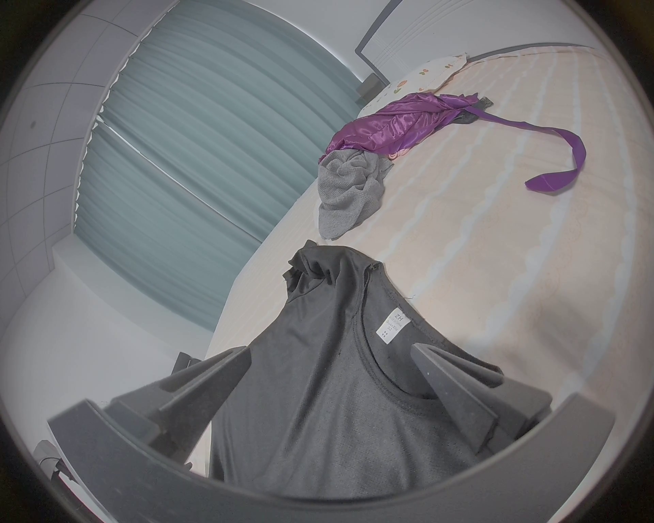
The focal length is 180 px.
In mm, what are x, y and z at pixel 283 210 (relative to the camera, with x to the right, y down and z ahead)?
(-389, -467, 1544)

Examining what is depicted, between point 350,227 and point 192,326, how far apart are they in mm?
2686

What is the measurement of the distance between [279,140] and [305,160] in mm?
271

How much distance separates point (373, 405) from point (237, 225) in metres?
1.723

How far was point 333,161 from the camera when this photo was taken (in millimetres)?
340

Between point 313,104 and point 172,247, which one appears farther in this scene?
point 172,247

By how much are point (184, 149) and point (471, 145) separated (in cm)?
187.5

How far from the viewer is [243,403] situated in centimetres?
26.0

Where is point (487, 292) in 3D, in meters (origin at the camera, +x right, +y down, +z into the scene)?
(0.130, 0.025, 0.111)

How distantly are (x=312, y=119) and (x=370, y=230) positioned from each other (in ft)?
4.749

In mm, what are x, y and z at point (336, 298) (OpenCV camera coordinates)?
(13, 49, 234)

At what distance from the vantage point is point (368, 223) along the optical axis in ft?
1.009

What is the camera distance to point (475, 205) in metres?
0.155

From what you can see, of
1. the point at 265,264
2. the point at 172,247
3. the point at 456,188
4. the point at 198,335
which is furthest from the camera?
the point at 198,335

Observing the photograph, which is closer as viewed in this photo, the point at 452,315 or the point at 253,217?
the point at 452,315

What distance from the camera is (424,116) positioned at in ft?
0.980

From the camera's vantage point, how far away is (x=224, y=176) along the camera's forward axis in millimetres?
1299

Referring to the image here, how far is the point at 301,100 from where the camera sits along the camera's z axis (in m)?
1.106

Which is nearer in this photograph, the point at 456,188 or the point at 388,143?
the point at 456,188

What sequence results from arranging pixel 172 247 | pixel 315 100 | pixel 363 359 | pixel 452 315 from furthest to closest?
pixel 172 247 → pixel 315 100 → pixel 363 359 → pixel 452 315

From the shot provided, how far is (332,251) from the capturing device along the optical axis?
10.25 inches

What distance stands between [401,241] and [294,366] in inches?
9.10

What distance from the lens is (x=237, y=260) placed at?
170.6 cm
